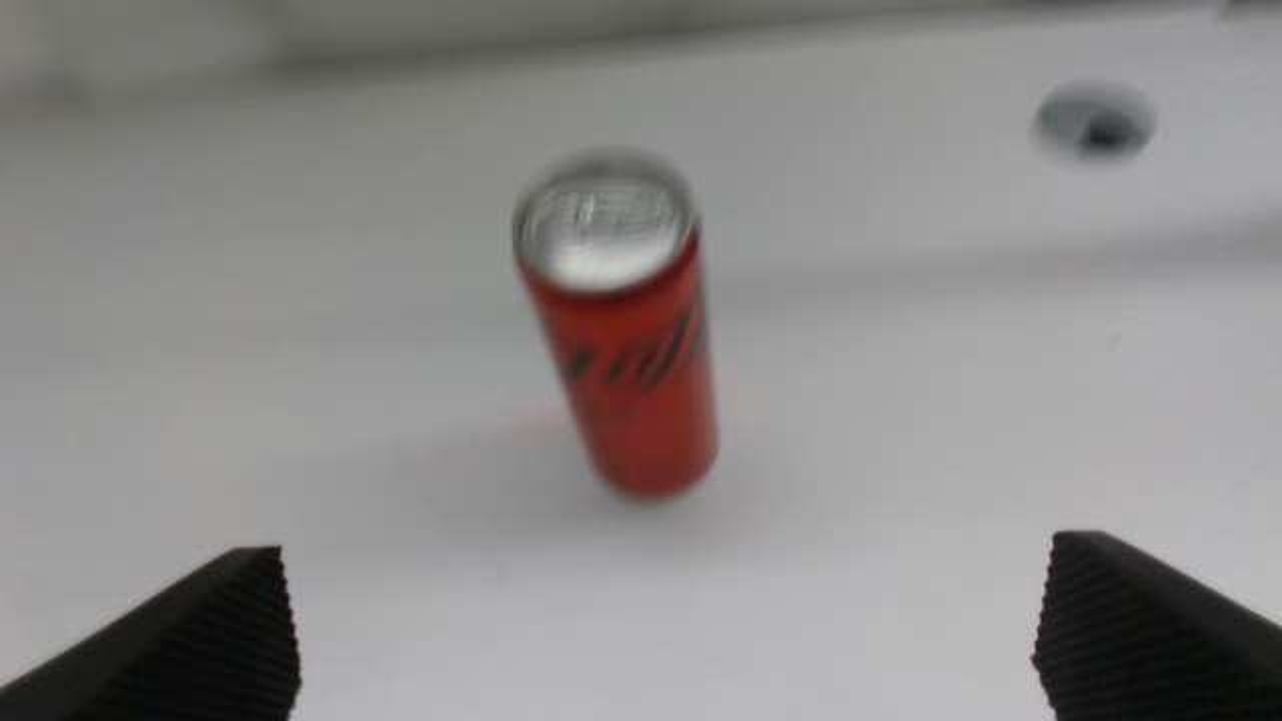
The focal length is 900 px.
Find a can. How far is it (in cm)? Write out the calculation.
Pixel: (623, 319)
Edge pixels: (553, 356), (703, 300)
Apparent size = √((703 - 553)² + (356 - 300)²) = 160 px
Actual size ≈ 4.8 cm
Depth = focal length × actual size / apparent size = 900 × 4.8 / 160 = 27.0 cm
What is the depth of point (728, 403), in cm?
39.0
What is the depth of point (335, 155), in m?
0.516
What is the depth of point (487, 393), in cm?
40.8
